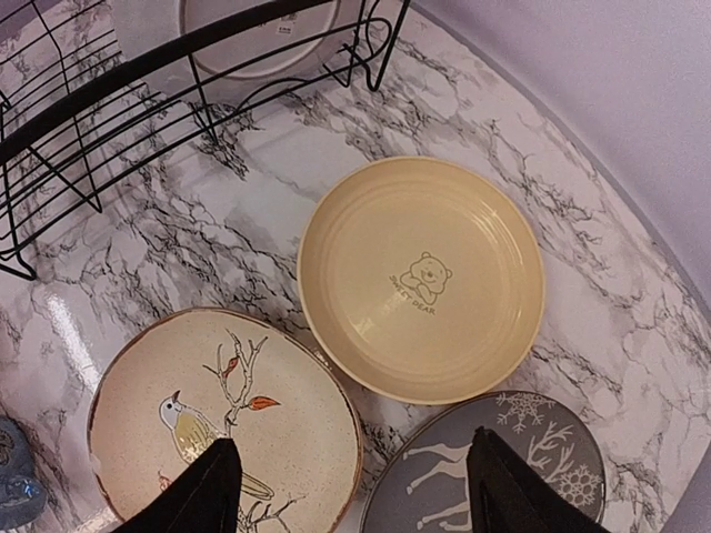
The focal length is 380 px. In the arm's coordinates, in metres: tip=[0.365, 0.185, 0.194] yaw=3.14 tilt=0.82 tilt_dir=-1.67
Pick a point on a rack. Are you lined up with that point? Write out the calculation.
Rack: pixel (70, 130)
Where the gripper would land, going straight down: (326, 421)
Gap right in the picture ~ -0.290 m
Gap up in the picture ~ 0.269 m
Picture right, in the arm's axes = (cos(yaw), sin(yaw)) = (cos(3.14), sin(3.14)) = (-1.000, 0.002)
Picture up, in the arm's axes = (-sin(yaw), cos(yaw)) = (-0.002, -1.000)
Move = gap right * picture right + gap up * picture up = -0.290 * (-1.000, 0.002) + 0.269 * (-0.002, -1.000) = (0.289, -0.270) m
New position = tip + move = (0.365, 0.185) + (0.289, -0.270) = (0.654, -0.085) m
Distance to move = sqrt(0.289**2 + (-0.270)**2) = 0.396 m
Lined up (within 0.02 m)? 0.396 >= 0.02, so no
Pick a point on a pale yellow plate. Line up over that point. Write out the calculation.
Pale yellow plate: pixel (423, 282)
Where the gripper would land, going straight down: (326, 421)
Gap right in the picture ~ 0.077 m
Gap up in the picture ~ 0.105 m
Picture right, in the arm's axes = (cos(yaw), sin(yaw)) = (cos(3.14), sin(3.14)) = (-1.000, 0.002)
Picture up, in the arm's axes = (-sin(yaw), cos(yaw)) = (-0.002, -1.000)
Move = gap right * picture right + gap up * picture up = 0.077 * (-1.000, 0.002) + 0.105 * (-0.002, -1.000) = (-0.077, -0.105) m
New position = tip + move = (0.365, 0.185) + (-0.077, -0.105) = (0.288, 0.080) m
Distance to move = sqrt((-0.077)**2 + (-0.105)**2) = 0.130 m
Already lined up (within 0.02 m)? 0.130 >= 0.02, so no
